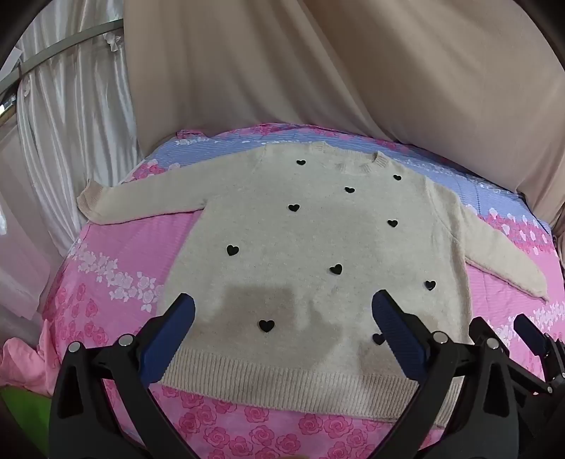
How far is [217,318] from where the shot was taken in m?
0.252

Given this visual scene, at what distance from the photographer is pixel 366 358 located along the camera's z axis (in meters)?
0.216

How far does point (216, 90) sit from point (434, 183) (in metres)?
0.582

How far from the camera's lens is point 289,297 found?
10.61 inches

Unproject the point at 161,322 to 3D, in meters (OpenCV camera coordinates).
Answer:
(-0.049, 0.037, 0.074)

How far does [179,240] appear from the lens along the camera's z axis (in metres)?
0.335

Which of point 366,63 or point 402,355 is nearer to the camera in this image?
point 402,355

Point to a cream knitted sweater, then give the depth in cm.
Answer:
(304, 233), 32.9 cm

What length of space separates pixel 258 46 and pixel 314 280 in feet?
1.653

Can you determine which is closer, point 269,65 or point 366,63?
point 366,63

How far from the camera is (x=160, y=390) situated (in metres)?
0.191

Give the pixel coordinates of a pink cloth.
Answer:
(21,363)

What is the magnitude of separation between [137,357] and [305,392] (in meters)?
0.213

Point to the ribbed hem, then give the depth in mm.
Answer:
(283, 384), 204 mm

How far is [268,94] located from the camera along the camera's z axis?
0.485 m

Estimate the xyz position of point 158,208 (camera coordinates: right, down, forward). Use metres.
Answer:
(-0.239, -0.044, 0.375)

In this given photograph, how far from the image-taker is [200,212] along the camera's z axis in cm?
36.8

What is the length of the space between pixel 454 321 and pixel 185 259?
41.3cm

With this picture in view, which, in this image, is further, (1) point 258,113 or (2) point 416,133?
(1) point 258,113

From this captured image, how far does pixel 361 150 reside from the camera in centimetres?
47.1
